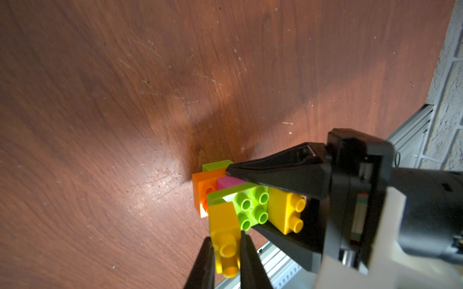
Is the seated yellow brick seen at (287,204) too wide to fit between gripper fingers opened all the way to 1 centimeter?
yes

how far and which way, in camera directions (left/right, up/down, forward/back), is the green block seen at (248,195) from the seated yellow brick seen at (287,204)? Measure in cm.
left: 2.8 centimeters, up: 0.4 centimeters, forward: 0.7 centimeters

